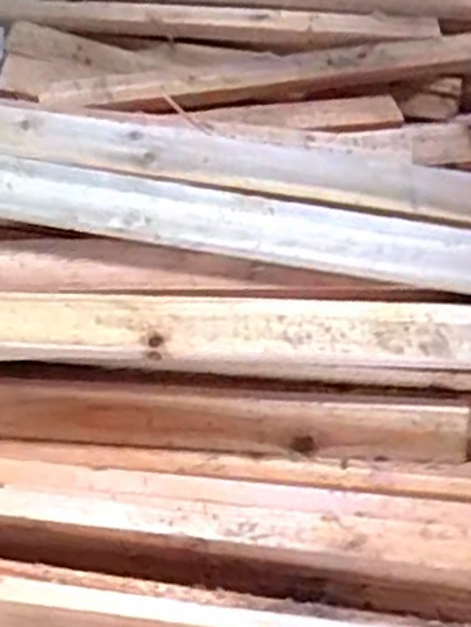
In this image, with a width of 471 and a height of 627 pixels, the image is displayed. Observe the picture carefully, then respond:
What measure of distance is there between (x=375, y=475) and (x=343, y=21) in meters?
0.507

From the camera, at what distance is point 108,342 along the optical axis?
0.540 meters

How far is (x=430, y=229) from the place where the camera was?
1.875ft

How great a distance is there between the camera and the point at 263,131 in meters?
0.716

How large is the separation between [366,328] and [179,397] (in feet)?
0.457

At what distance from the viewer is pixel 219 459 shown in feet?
1.862

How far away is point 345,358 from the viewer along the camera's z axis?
54.8cm

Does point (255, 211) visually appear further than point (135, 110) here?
No

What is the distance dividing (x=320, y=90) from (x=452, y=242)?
0.287 meters

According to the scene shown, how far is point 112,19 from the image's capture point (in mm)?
837

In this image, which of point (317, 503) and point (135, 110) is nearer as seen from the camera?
point (317, 503)

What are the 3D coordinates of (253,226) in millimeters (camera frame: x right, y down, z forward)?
(12, -60, 557)

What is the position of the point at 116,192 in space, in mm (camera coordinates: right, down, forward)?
(-84, -85, 564)

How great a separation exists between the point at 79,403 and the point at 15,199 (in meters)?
0.151

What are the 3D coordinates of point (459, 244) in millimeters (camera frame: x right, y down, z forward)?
(156, -49, 566)

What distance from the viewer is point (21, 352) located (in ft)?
1.810

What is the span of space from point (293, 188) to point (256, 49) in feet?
0.944

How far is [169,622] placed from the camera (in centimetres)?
45.4

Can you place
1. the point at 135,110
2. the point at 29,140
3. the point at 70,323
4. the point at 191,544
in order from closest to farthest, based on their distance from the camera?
the point at 191,544 → the point at 70,323 → the point at 29,140 → the point at 135,110

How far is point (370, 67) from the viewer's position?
809 mm

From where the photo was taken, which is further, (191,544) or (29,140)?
(29,140)

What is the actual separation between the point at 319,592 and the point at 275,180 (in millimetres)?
296

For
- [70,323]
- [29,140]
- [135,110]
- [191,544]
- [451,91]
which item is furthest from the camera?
[451,91]
